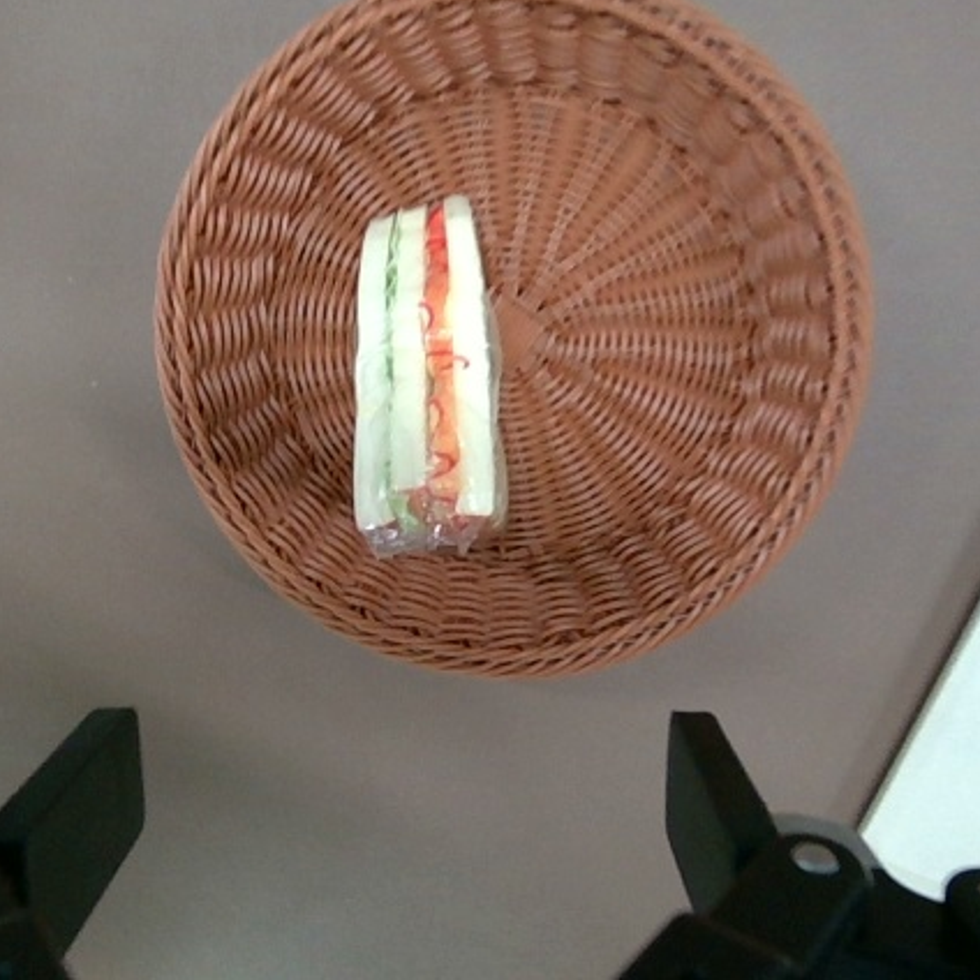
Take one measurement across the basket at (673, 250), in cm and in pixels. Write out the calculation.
Actual size ≈ 29.1 cm
Edges: (158, 316), (870, 316)
Size in pixels = 870 - 158 = 712 px
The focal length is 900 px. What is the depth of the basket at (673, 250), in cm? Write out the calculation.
Distance = focal length * actual size / size in pixels = 900 * 29.1 / 712 = 36.8 cm
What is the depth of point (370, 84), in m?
0.376
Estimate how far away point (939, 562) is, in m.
0.433
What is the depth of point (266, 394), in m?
0.415
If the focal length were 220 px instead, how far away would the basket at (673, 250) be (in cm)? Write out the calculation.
Distance = focal length * actual size / size in pixels = 220 * 29.1 / 712 = 9.0 cm
